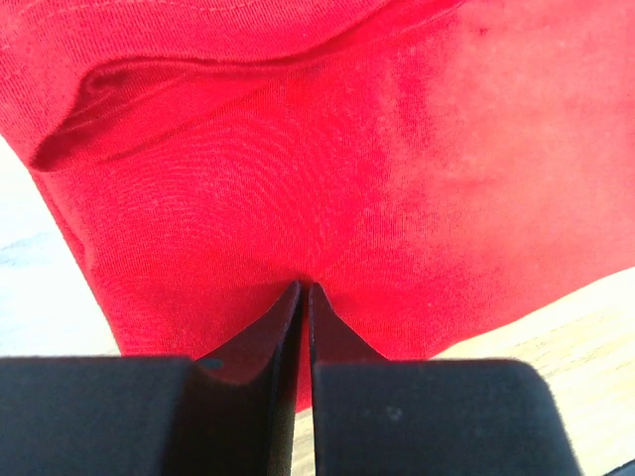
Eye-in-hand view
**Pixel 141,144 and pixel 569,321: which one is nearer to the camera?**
pixel 141,144

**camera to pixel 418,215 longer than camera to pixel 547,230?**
No

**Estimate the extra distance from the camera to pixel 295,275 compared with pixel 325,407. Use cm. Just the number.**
11.4

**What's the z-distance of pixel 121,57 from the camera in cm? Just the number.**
10.5

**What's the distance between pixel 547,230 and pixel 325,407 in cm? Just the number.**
17.8

